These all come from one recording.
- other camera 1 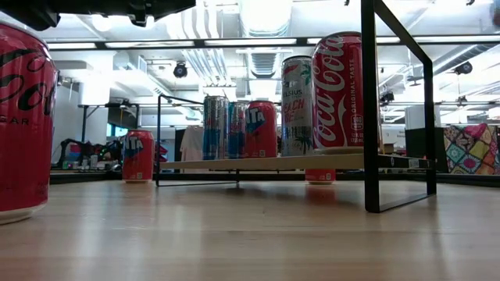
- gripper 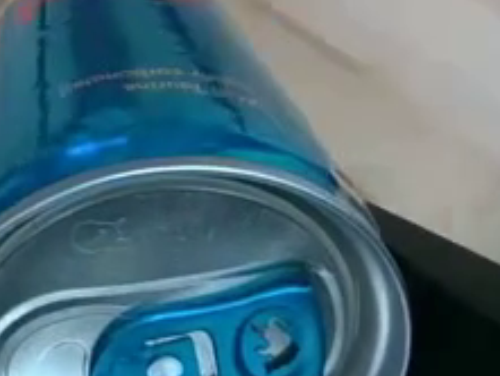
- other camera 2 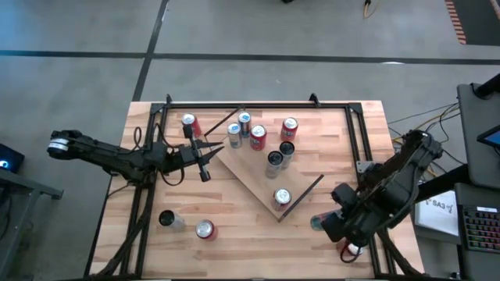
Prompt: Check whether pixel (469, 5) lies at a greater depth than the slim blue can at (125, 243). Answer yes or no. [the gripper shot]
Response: Yes

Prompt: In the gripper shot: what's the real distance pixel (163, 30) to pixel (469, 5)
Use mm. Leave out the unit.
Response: 269

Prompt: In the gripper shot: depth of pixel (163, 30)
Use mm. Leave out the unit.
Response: 91

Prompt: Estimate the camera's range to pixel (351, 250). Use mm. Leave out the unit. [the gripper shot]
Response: 79

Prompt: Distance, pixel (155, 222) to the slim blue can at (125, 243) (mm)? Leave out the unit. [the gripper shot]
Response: 4

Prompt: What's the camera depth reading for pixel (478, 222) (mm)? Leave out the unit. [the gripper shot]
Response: 369

